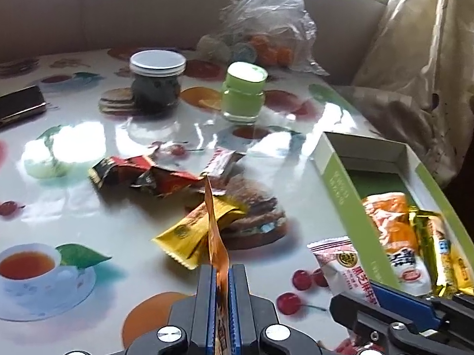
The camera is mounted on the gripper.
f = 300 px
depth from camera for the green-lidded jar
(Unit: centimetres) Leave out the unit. 34
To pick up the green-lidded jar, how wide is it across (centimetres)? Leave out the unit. 5
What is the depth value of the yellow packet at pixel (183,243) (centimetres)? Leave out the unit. 22
